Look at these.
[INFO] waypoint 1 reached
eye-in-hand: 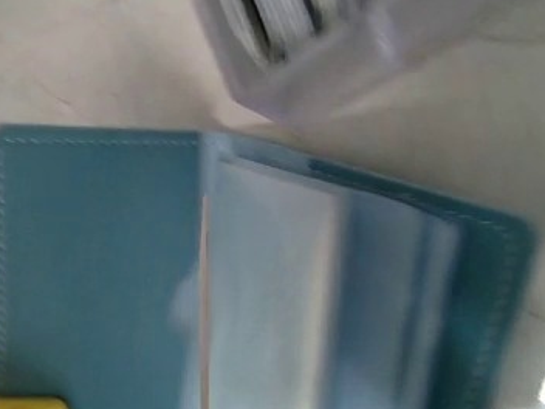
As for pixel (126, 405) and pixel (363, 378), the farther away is pixel (126, 405).
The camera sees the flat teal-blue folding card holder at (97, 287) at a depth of 161 mm.
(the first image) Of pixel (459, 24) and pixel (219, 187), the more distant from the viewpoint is pixel (219, 187).
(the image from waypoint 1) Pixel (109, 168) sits 155 mm from the camera.
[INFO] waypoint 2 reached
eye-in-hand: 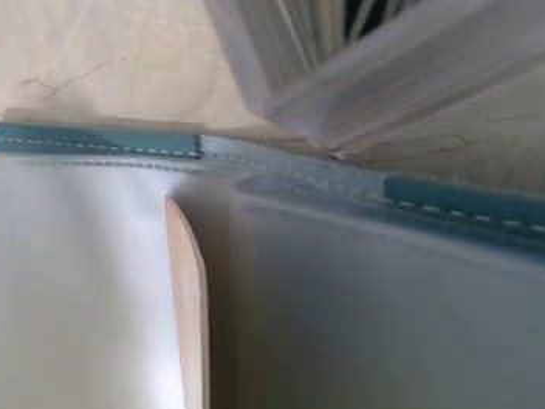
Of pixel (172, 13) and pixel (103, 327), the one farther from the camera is pixel (103, 327).
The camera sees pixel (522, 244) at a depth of 88 mm.
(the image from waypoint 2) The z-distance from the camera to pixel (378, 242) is 97 mm.
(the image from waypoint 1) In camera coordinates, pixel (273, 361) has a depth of 159 mm.
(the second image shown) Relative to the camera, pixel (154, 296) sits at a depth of 127 mm.
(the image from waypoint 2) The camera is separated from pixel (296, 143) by 102 mm.
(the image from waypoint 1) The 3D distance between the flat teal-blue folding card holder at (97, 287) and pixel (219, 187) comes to 43 mm.
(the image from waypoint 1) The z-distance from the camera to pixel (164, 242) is 166 mm.
